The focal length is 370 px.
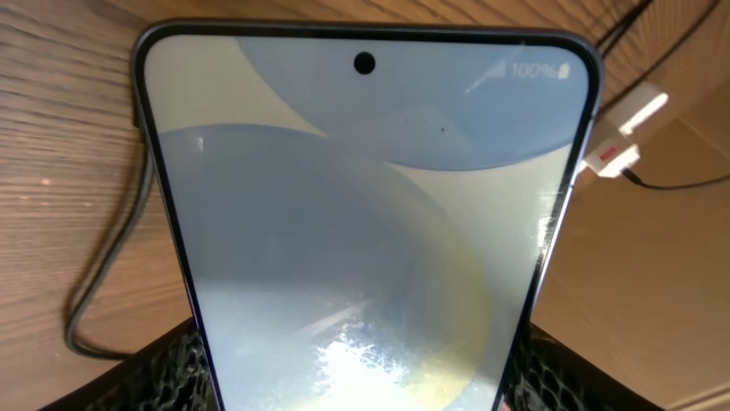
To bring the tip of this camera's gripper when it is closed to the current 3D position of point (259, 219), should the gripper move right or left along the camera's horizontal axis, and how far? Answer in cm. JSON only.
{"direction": "left", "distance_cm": 1.9}

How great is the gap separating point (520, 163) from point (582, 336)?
92.5 centimetres

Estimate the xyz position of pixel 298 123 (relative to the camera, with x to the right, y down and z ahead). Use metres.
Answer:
(-0.011, -0.013, 0.061)

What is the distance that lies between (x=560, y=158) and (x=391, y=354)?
0.057 meters

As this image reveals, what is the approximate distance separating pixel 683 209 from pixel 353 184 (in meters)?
0.892

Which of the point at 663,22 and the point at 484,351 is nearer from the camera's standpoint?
the point at 484,351

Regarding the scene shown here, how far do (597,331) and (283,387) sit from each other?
0.904m

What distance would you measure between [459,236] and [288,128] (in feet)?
0.122

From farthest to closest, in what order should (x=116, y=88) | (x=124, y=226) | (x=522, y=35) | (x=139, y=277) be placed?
(x=139, y=277) → (x=124, y=226) → (x=116, y=88) → (x=522, y=35)

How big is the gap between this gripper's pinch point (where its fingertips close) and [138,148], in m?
0.115

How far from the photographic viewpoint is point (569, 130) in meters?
0.060

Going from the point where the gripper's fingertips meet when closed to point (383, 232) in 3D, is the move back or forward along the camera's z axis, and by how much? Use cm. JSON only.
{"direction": "back", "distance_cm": 2.5}

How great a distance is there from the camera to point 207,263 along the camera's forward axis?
7.5cm

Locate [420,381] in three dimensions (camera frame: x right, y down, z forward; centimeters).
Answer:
(1.4, 4.4, 9.3)

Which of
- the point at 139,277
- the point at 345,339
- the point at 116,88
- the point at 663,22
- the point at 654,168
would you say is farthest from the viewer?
the point at 654,168

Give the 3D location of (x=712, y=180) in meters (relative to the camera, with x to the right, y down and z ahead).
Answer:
(0.647, -0.047, 0.685)

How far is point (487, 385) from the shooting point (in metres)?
0.092

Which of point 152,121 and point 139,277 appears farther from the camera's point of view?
point 139,277

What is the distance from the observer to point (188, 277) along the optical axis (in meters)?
0.077

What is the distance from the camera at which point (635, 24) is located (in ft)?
0.942

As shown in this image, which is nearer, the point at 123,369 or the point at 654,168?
the point at 123,369

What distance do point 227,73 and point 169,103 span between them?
11 millimetres

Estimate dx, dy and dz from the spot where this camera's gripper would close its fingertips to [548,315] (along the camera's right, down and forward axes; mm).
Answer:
(428, 222, 768)

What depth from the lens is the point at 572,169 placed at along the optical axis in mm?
63

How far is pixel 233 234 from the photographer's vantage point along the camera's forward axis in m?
0.071

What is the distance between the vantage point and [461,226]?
0.070 m

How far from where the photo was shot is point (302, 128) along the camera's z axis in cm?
6.1
